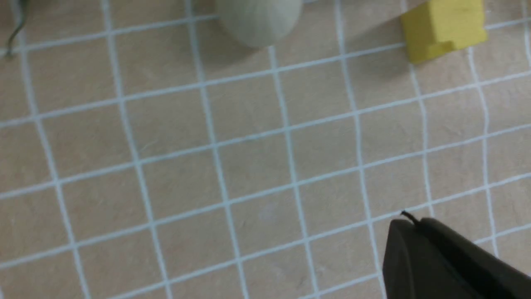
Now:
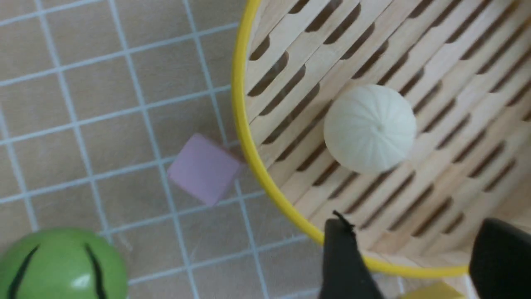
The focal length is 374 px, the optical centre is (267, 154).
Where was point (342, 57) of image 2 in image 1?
out of view
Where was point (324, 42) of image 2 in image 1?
out of view
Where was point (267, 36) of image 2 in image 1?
out of view
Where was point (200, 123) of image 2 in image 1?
out of view
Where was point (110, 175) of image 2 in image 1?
out of view
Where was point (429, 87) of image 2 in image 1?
out of view
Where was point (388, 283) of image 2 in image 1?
[388, 12]
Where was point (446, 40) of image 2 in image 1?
out of view
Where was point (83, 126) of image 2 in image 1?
out of view
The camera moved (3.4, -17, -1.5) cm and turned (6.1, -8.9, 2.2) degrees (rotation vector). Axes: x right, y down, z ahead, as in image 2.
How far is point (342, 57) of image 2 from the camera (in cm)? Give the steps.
In image 1: out of view, so can't triangulate
Estimated depth ≈ 24.2 cm
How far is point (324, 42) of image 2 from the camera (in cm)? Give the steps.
In image 1: out of view, so can't triangulate
Estimated depth ≈ 24.2 cm
